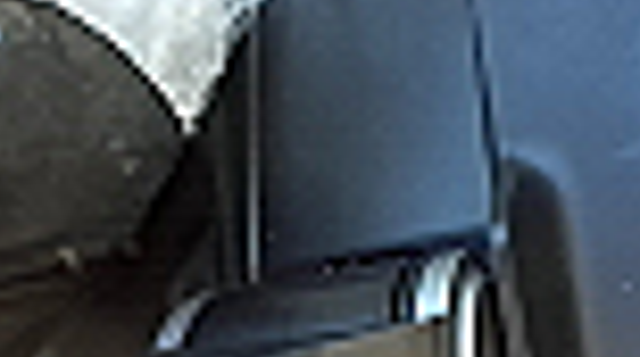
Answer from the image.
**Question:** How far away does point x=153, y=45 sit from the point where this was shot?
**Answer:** roughly 44 cm

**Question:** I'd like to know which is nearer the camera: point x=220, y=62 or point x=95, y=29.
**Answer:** point x=95, y=29

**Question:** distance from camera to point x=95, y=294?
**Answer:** roughly 46 cm

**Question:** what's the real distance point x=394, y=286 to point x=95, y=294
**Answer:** roughly 19 cm

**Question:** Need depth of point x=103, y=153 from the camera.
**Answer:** roughly 42 cm

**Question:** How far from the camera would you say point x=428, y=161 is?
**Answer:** roughly 48 cm

